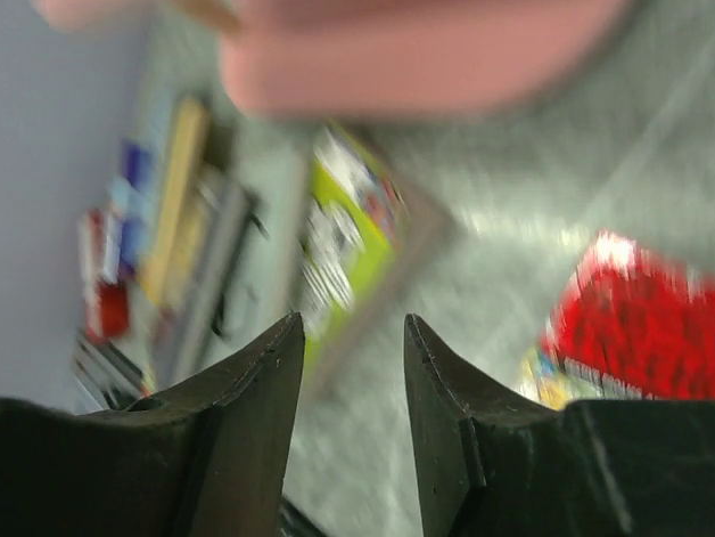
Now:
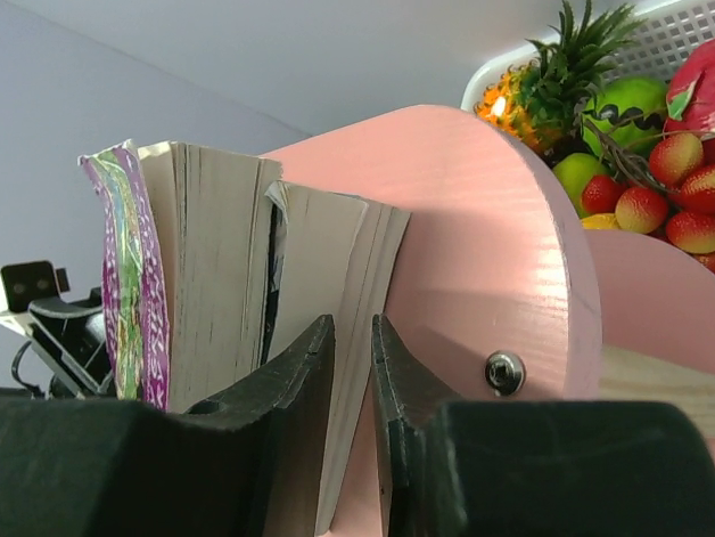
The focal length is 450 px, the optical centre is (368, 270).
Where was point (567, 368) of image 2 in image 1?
out of view
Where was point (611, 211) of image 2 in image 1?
out of view
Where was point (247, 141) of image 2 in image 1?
out of view
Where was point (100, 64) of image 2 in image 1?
out of view
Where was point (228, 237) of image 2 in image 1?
out of view
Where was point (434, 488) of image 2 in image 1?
on the gripper
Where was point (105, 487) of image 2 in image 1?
on the gripper
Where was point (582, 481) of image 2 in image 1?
on the gripper
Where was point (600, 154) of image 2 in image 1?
out of view
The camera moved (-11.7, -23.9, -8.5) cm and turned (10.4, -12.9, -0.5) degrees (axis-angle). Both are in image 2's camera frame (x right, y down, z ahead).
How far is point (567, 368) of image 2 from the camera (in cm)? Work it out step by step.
Same point in image 1: out of view, so can't triangulate
Estimated depth ≈ 10.9 cm
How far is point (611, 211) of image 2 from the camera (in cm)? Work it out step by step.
Same point in image 1: out of view, so can't triangulate
Estimated depth ≈ 40.3 cm
